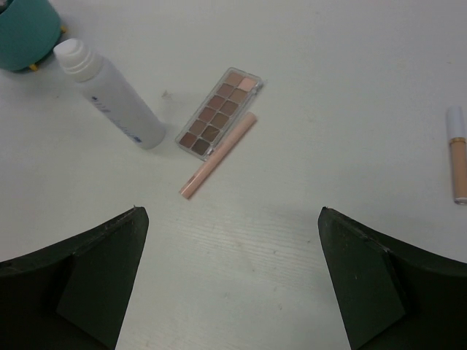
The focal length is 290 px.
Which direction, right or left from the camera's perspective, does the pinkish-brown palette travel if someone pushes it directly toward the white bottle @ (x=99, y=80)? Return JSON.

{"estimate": "left"}

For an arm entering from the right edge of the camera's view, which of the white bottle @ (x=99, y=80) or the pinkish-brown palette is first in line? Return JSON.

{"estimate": "the pinkish-brown palette"}

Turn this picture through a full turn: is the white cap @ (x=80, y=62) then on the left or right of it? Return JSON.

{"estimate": "left"}

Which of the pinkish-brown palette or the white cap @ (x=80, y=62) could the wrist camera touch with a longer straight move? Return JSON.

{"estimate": "the pinkish-brown palette"}

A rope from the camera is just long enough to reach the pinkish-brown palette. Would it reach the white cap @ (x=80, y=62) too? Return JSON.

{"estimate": "yes"}

